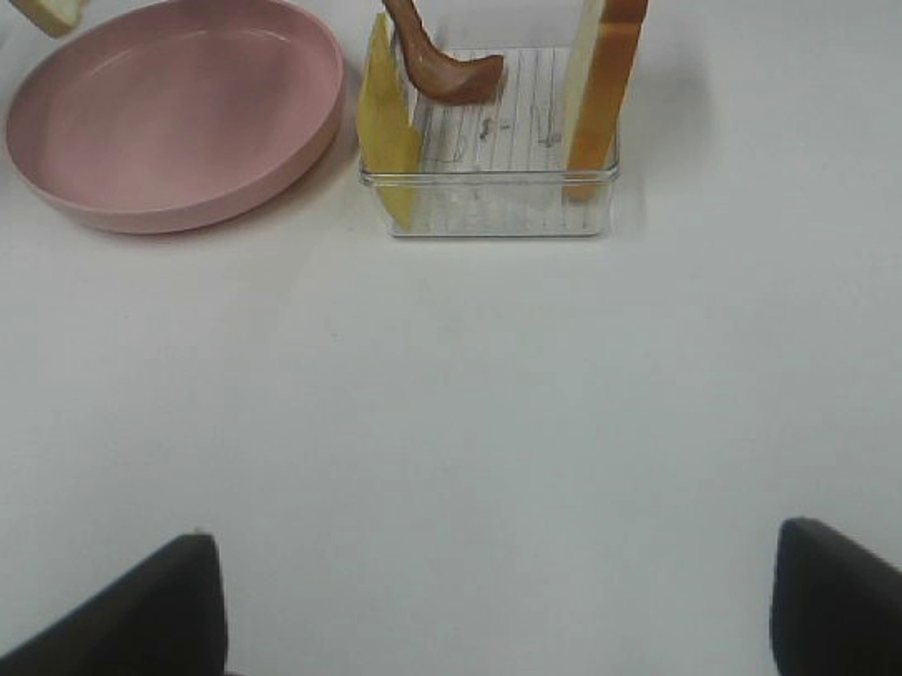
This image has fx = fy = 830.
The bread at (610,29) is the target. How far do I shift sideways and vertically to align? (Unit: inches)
right: 2.4, up: 3.2
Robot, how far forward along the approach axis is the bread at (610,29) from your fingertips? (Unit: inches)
11.9
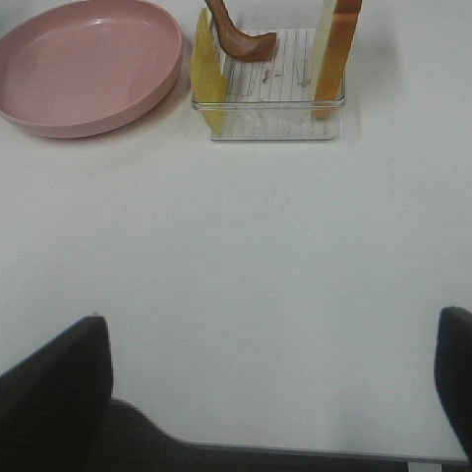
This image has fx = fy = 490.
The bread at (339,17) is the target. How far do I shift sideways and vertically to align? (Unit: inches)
right: 2.4, up: 3.2
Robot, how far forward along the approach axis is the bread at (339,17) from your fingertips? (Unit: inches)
11.9
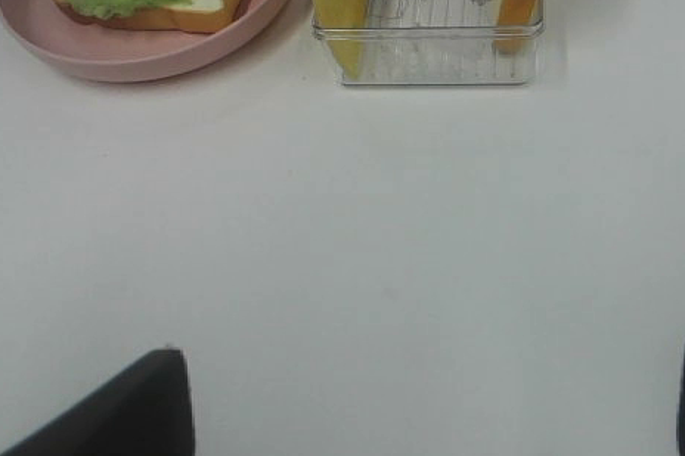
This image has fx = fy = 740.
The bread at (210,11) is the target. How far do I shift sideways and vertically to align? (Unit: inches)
left: 5.1, up: 0.7
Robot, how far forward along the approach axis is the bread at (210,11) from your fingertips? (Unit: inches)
15.0
